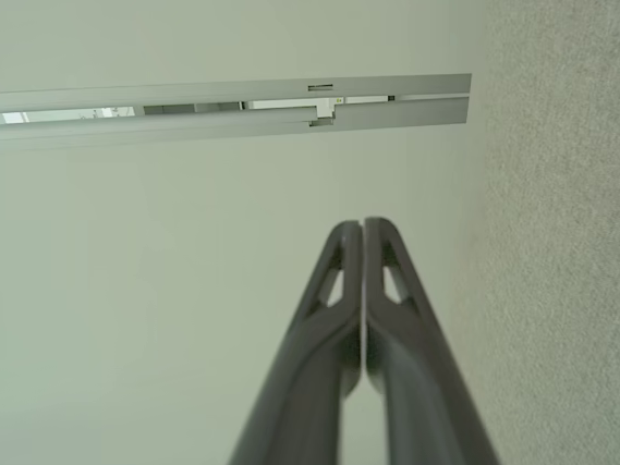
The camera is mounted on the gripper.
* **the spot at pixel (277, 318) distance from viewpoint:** 100.3 cm.
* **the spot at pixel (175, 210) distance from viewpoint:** 87.2 cm.
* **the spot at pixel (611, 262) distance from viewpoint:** 22.2 cm.
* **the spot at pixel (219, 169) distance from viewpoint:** 83.0 cm.
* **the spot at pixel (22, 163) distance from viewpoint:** 81.8 cm.
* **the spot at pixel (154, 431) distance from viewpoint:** 119.8 cm.
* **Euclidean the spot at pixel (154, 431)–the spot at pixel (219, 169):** 66.9 cm.
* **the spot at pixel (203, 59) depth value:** 72.9 cm.
